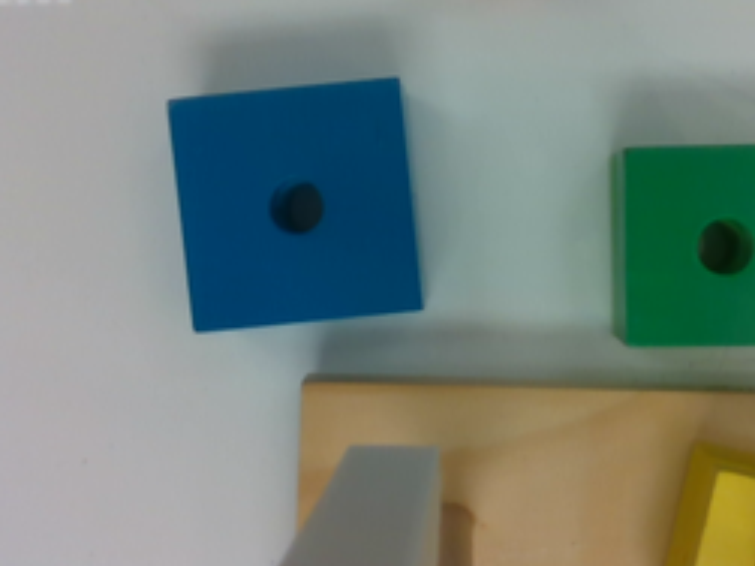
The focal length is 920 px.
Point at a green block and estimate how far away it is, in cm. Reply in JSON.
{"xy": [720, 224], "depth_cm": 29.2}
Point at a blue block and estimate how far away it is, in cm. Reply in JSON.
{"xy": [293, 176], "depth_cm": 27.4}
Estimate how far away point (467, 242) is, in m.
0.30
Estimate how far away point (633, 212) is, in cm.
27.5
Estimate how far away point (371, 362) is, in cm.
30.5
